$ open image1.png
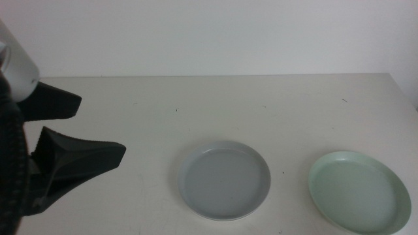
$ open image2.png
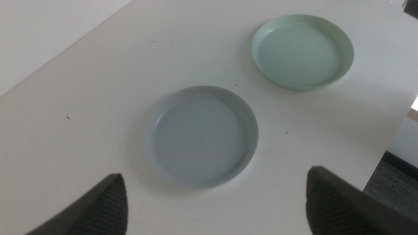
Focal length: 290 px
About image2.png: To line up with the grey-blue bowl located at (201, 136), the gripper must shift left.
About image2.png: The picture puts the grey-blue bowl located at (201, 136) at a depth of 49.9 centimetres.
